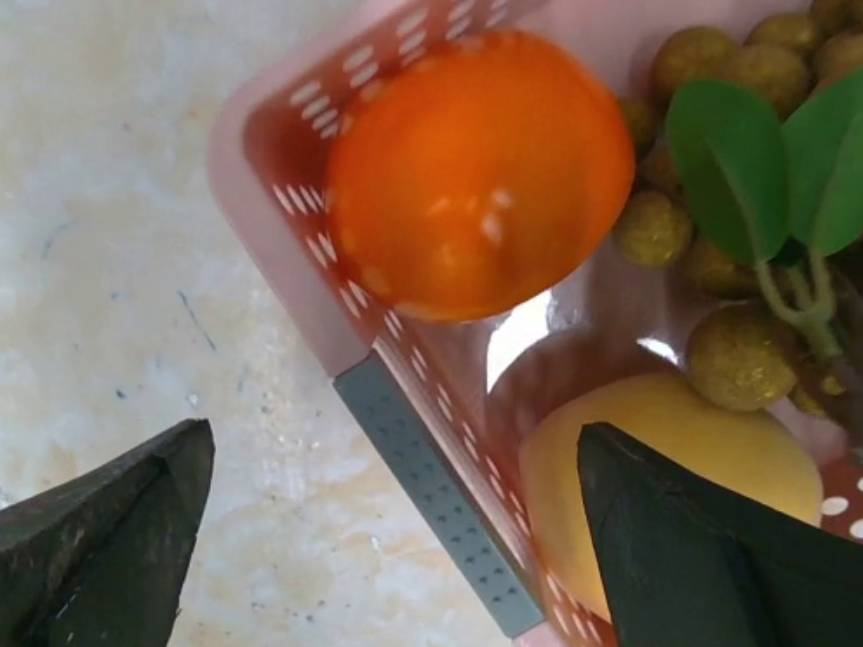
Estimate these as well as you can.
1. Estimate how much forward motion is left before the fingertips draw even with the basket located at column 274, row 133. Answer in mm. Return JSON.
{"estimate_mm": 58}
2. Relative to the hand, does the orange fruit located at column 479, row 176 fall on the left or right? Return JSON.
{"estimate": "right"}
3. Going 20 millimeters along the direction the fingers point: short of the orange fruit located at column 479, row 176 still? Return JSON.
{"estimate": true}
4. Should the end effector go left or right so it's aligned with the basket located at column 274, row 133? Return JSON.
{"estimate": "left"}
